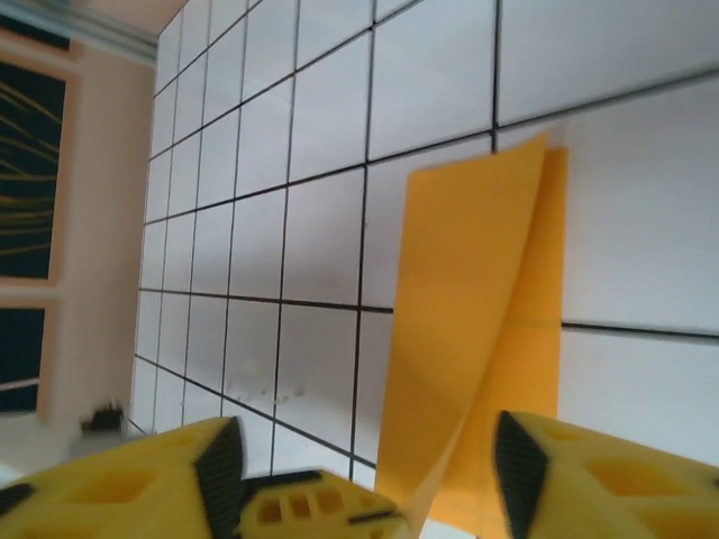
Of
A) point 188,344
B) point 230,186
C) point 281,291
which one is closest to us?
point 281,291

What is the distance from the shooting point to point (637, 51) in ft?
0.61

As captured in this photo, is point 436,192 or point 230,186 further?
point 230,186

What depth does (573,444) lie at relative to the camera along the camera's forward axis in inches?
2.90

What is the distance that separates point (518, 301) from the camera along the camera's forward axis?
218 mm

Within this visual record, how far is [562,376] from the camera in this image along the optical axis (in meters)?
0.20

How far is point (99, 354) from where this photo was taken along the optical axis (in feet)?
2.26

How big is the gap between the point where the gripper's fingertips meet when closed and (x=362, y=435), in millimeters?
214

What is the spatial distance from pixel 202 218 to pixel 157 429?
291 mm

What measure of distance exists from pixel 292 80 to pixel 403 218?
0.639 feet

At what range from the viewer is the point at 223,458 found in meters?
0.08

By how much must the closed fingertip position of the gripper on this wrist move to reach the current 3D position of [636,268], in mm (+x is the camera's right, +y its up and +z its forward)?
(112, 37, 88)

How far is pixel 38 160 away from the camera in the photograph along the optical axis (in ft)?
2.13

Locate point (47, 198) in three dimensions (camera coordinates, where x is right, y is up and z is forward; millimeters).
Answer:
(-464, 113, 655)

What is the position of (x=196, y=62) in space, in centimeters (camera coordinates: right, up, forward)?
(-20.9, 27.2, 56.4)

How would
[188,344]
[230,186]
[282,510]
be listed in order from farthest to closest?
1. [188,344]
2. [230,186]
3. [282,510]

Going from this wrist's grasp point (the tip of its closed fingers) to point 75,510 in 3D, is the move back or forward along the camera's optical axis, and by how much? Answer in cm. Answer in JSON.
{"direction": "back", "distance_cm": 3.4}

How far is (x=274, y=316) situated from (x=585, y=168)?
0.884ft

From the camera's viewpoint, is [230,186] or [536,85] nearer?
[536,85]

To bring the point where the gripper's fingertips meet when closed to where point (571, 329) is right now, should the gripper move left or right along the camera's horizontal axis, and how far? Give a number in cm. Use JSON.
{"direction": "right", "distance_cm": 9.3}

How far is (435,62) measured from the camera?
26.8cm

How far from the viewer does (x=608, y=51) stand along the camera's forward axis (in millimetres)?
194

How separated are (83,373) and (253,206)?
0.46 m

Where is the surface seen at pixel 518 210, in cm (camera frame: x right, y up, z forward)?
(8.0, 3.2, 22.1)

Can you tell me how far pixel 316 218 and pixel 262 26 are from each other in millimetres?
231

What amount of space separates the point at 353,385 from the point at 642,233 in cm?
19.6
